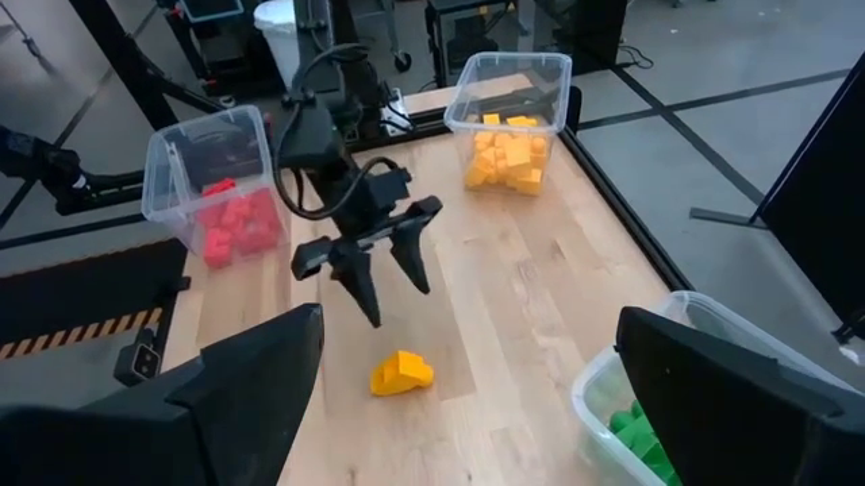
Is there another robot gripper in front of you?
Yes, a black two-fingered gripper is over the wooden surface.

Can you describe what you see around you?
I see a light wooden work surface with another black robot gripper reaching over it. Clear plastic bins with colourful pieces sit around the surface, and one loose piece lies in the open. Behind it is a grey floor with dark lines and various pieces of equipment.

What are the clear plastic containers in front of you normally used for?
They are normally used for storing and sorting small items.

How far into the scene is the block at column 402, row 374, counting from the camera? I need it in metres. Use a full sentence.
By my estimate, the block at column 402, row 374 is 0.514 m from the camera.

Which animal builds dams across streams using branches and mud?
A beaver

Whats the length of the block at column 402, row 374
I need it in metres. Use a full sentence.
Taking its longest dimension, the block at column 402, row 374 measures about 0.078 m.

